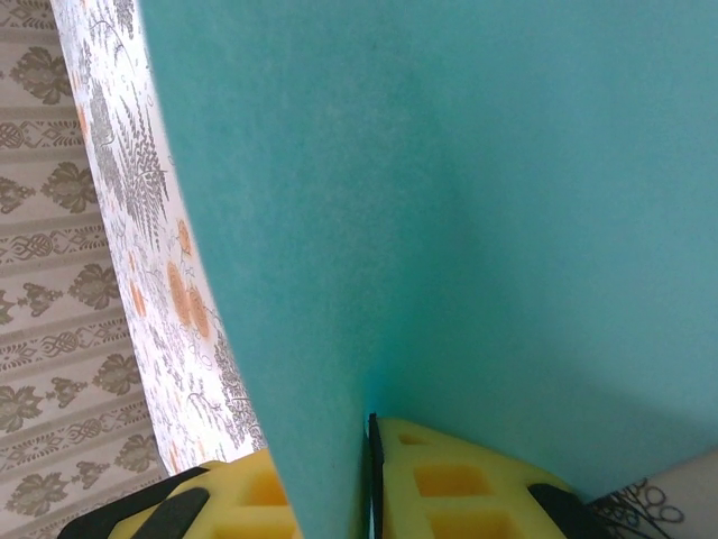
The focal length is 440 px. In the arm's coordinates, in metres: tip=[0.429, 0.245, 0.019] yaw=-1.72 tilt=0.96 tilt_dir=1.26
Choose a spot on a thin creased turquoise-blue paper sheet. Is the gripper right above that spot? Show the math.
Thin creased turquoise-blue paper sheet: at (452, 201)
Going straight down, the gripper lands at: (395, 422)
Error right in the picture ≈ 0.016 m
Error up in the picture ≈ 0.051 m
Picture right, in the arm's axes = (cos(yaw), sin(yaw)) = (cos(-1.72), sin(-1.72)) = (-0.149, -0.989)
Picture up, in the arm's axes = (-sin(yaw), cos(yaw)) = (0.989, -0.149)
Move = error right × picture right + error up × picture up = 0.016 × (-0.149, -0.989) + 0.051 × (0.989, -0.149) = (0.048, -0.023) m
New position = tip + move = (0.429, 0.245) + (0.048, -0.023) = (0.477, 0.222) m
Length of the move = √(0.048² + (-0.023)²) = 0.053 m
Lined up (within 0.02 m)? 0.053 ≥ 0.02, so no
